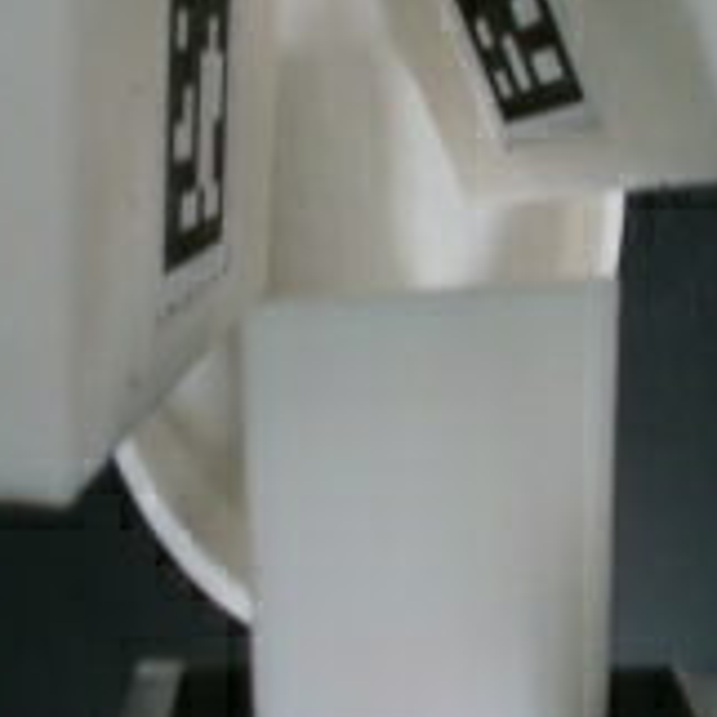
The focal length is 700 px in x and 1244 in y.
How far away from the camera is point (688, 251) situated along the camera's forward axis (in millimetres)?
163

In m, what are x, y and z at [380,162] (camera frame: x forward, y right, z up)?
(0.150, 0.005, 0.024)

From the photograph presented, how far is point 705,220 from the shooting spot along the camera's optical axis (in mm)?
162

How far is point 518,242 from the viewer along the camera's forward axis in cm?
15.4

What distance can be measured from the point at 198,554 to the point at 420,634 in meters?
0.06

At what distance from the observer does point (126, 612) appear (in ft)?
0.53

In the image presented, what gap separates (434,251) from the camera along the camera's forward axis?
153 mm

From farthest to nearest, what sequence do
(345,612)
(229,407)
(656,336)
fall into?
(656,336)
(229,407)
(345,612)

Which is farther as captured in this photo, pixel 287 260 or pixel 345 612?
pixel 287 260

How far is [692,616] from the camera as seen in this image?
17.8cm

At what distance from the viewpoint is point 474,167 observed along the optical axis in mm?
136

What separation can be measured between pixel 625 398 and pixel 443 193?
0.178 feet

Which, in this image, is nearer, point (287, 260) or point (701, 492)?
point (287, 260)

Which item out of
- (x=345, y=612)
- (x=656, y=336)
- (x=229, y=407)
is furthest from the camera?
(x=656, y=336)

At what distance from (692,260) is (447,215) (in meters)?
0.06

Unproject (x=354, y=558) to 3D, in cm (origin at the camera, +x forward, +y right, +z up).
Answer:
(7.5, 0.0, -1.2)

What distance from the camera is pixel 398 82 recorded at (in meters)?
0.15

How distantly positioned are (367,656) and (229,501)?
71 mm

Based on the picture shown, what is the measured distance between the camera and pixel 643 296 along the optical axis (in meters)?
0.16

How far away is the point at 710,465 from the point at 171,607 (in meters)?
0.13

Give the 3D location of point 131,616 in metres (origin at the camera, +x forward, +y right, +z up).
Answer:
(0.161, -0.051, -0.033)
